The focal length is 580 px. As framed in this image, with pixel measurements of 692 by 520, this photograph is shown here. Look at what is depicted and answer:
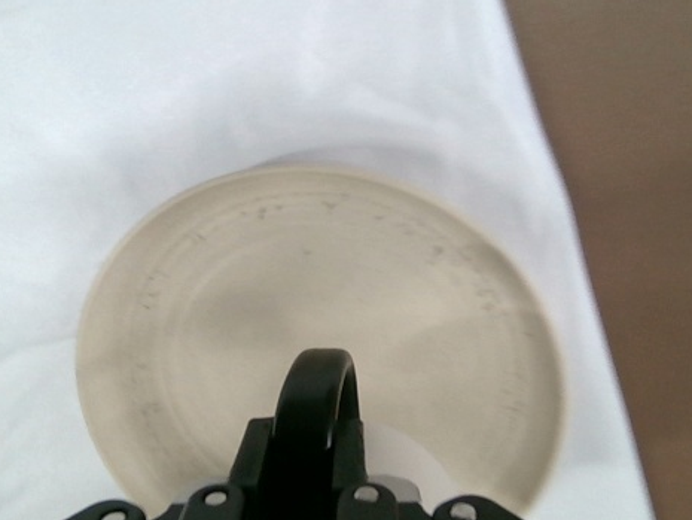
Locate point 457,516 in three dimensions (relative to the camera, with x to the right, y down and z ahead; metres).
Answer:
(0.021, 0.048, 0.109)

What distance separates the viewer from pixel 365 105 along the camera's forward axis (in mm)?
243

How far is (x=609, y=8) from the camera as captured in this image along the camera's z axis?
22.3 cm

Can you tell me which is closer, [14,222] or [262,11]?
[262,11]

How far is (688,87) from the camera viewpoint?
0.230m

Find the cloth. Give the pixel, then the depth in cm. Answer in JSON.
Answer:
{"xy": [87, 60], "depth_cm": 25.0}

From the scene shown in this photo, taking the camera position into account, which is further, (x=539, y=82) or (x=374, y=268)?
(x=374, y=268)

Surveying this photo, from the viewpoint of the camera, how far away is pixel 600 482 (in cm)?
29.1

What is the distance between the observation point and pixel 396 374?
0.278 metres

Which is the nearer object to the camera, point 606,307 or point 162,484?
point 606,307

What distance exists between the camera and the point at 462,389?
0.905 feet

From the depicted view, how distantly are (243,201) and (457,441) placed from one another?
155 millimetres

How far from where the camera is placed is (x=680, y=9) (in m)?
0.221

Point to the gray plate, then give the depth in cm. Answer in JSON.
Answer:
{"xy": [296, 300], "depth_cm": 27.2}

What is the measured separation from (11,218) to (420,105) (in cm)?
20.5

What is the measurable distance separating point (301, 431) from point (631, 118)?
189mm

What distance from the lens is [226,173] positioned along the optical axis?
25.8cm

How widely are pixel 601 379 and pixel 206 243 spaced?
0.196 meters

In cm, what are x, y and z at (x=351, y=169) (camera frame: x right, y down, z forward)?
(0.3, -3.9, 24.9)
